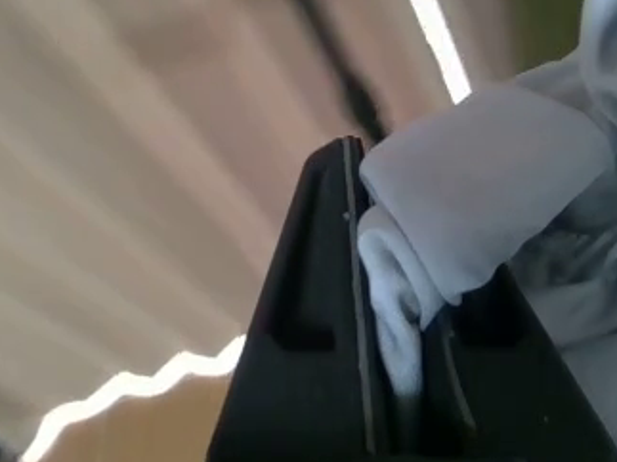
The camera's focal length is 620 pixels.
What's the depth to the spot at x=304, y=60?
It's about 80.8 cm away.
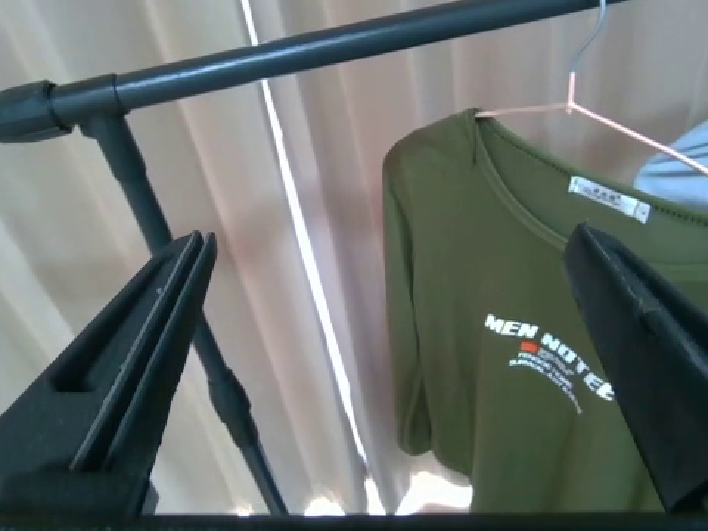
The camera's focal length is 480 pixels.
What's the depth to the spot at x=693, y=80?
It's about 65.5 cm away.
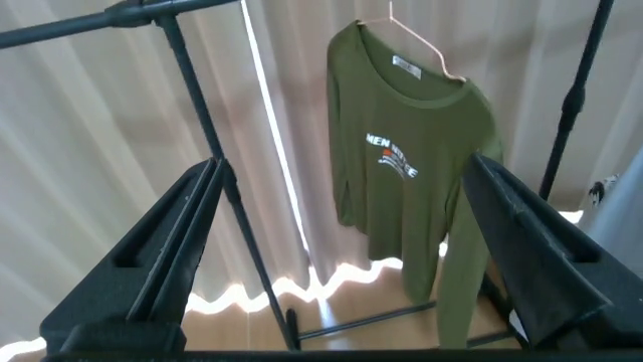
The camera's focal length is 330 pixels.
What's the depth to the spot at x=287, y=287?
It's about 117.9 cm away.
